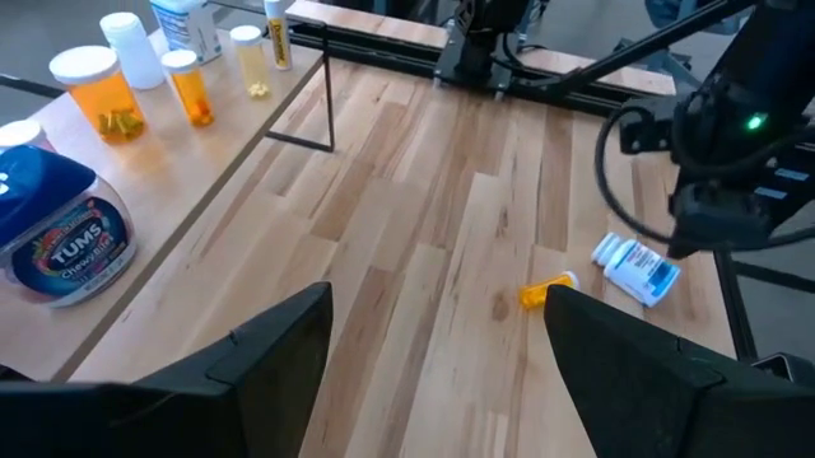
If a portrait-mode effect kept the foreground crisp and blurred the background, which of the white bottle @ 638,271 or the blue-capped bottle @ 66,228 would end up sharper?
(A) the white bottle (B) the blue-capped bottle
B
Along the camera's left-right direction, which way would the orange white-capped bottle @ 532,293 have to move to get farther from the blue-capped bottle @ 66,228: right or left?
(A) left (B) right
B
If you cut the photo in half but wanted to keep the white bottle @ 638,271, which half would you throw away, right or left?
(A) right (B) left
B
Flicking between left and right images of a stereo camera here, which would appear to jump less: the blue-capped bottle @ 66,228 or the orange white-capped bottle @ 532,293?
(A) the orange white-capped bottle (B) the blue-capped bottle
A
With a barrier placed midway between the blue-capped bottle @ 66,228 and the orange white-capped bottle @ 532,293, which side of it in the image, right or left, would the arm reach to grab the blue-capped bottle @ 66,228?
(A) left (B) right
A
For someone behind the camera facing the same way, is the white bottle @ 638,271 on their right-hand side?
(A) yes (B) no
A
